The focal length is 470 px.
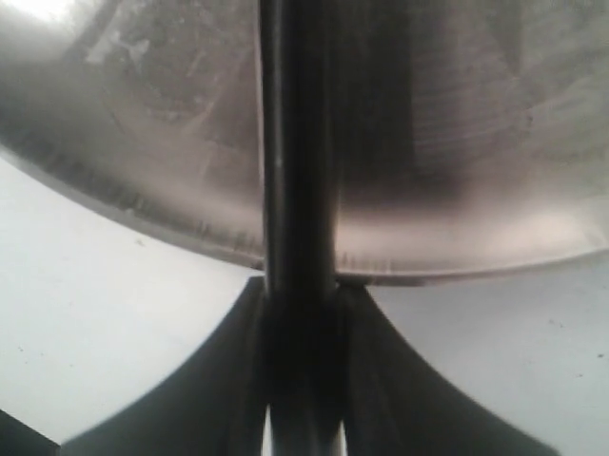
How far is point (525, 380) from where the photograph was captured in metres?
0.134

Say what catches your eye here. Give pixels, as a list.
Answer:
- knife (297, 191)
